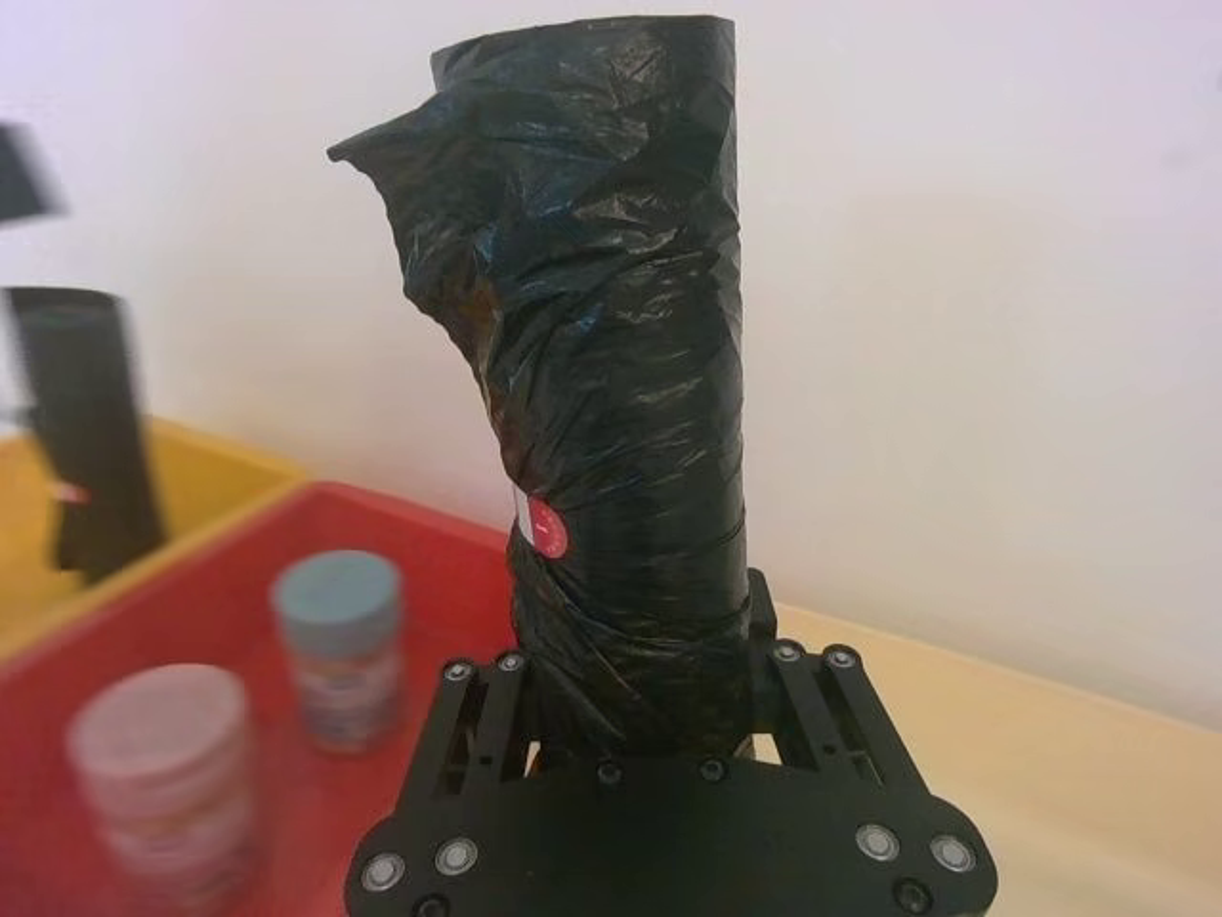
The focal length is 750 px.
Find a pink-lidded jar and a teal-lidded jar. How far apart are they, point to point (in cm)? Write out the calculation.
Pink-lidded jar: pixel (159, 746), depth: about 23.7 cm
Teal-lidded jar: pixel (337, 600), depth: about 30.6 cm
Difference in the image plane: about 4.6 cm
Depth difference = 30.6 - 23.7 = 6.9 cm
Total distance = sqrt(difference in the image plane^2 + depth difference^2) = sqrt(4.6^2 + 6.9^2) = 8.3 cm
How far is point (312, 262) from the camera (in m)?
0.418
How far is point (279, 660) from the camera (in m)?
0.380
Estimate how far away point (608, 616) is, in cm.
12.2
